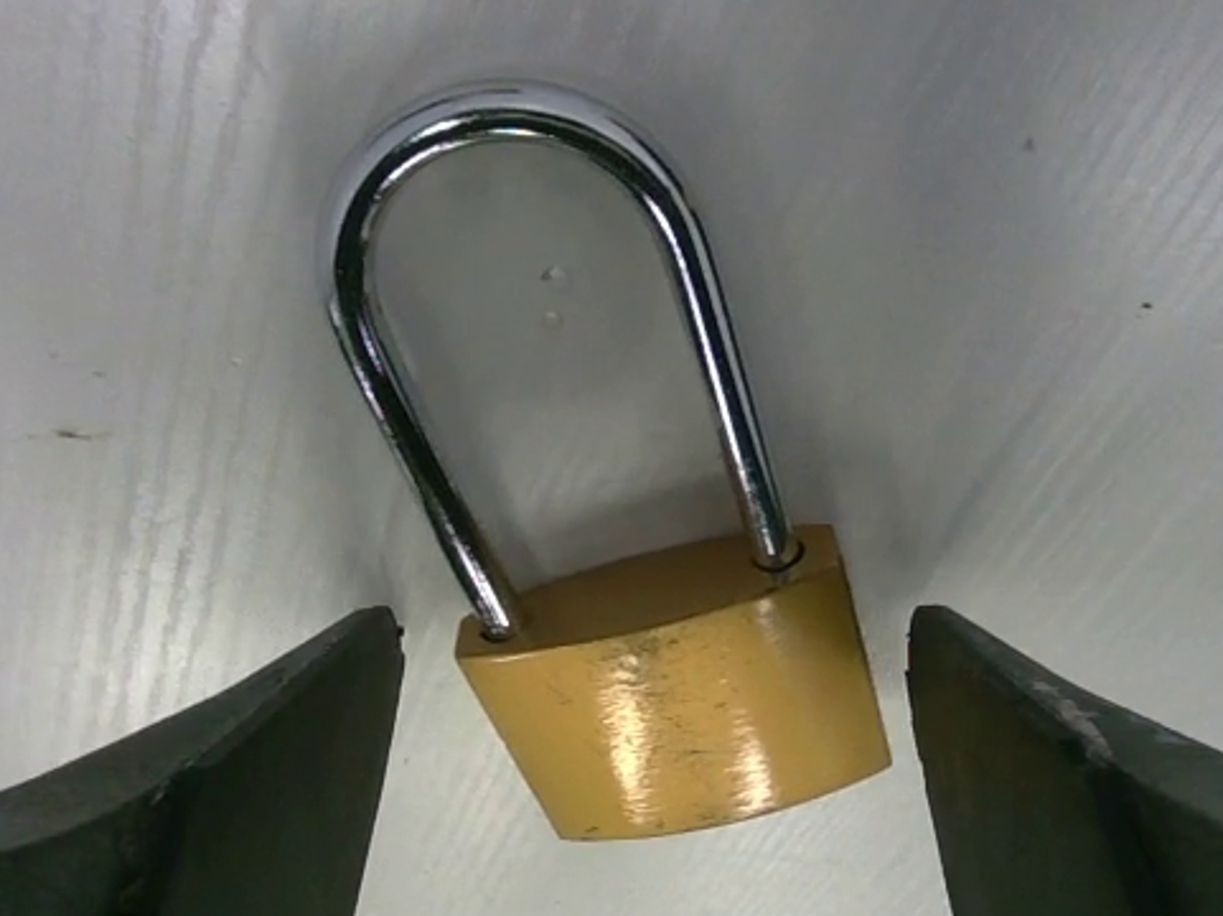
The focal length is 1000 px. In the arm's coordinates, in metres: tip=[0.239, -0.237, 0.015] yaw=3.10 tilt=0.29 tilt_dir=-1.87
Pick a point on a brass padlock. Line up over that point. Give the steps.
Brass padlock: pixel (677, 711)
Spot straight below the gripper: (648, 630)
Gap right in the picture: about 0.003 m
Gap up in the picture: about -0.005 m
Picture right, in the arm's axes = (cos(yaw), sin(yaw)) = (cos(3.10), sin(3.10)) = (-0.999, 0.042)
Picture up, in the arm's axes = (-sin(yaw), cos(yaw)) = (-0.042, -0.999)
Move = gap right * picture right + gap up * picture up = 0.003 * (-0.999, 0.042) + (-0.005) * (-0.042, -0.999) = (-0.003, 0.005) m
Goal = tip + move = (0.239, -0.237) + (-0.003, 0.005) = (0.236, -0.232) m
Distance to move = sqrt((-0.003)^2 + 0.005^2) = 0.006 m
Lined up to begin with (within 0.02 m)? 0.006 < 0.02, so yes
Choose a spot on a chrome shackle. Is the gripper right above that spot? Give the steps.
Chrome shackle: pixel (517, 125)
Spot straight below the gripper: (648, 630)
Gap right in the picture: about -0.013 m
Gap up in the picture: about 0.073 m
Picture right, in the arm's axes = (cos(yaw), sin(yaw)) = (cos(3.10), sin(3.10)) = (-0.999, 0.042)
Picture up, in the arm's axes = (-sin(yaw), cos(yaw)) = (-0.042, -0.999)
Move = gap right * picture right + gap up * picture up = -0.013 * (-0.999, 0.042) + 0.073 * (-0.042, -0.999) = (0.010, -0.073) m
Goal = tip + move = (0.239, -0.237) + (0.010, -0.073) = (0.249, -0.310) m
Distance to move = sqrt(0.010^2 + (-0.073)^2) = 0.074 m
Lined up (within 0.02 m)? 0.074 >= 0.02, so no
